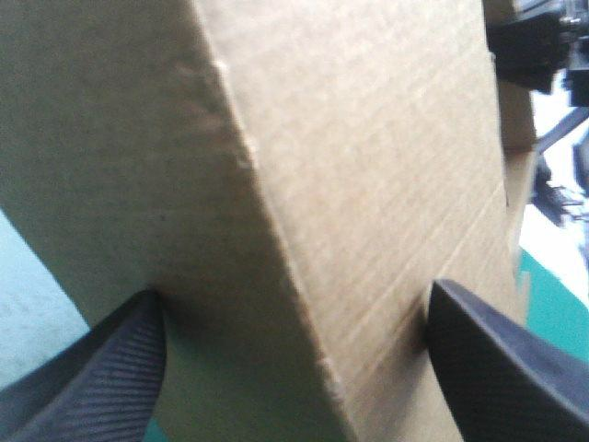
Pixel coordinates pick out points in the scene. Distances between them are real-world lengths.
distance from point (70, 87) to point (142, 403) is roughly 71 mm
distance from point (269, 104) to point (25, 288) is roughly 358 mm
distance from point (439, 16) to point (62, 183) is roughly 118 mm
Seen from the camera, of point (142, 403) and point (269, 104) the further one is point (142, 403).
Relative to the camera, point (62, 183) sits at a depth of 123 mm.
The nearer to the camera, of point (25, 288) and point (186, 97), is point (186, 97).
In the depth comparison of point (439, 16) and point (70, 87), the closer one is point (70, 87).
